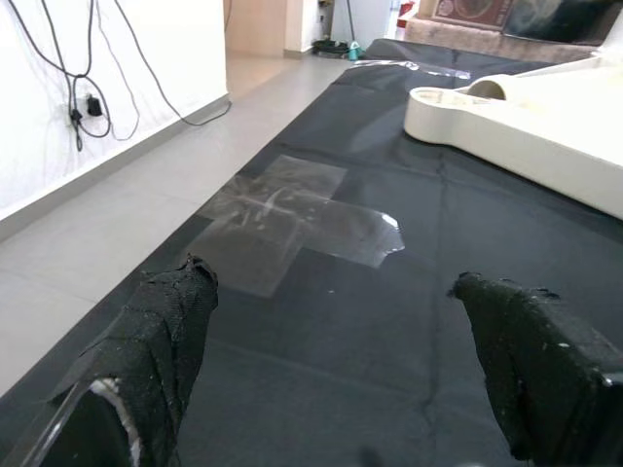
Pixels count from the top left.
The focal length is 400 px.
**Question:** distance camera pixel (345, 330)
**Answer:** Around 19.3 centimeters

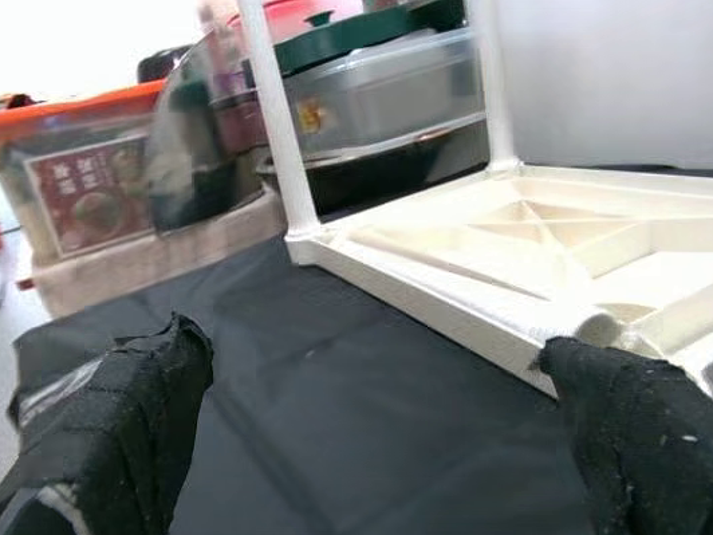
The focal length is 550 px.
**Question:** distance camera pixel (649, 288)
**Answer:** Around 40.6 centimeters

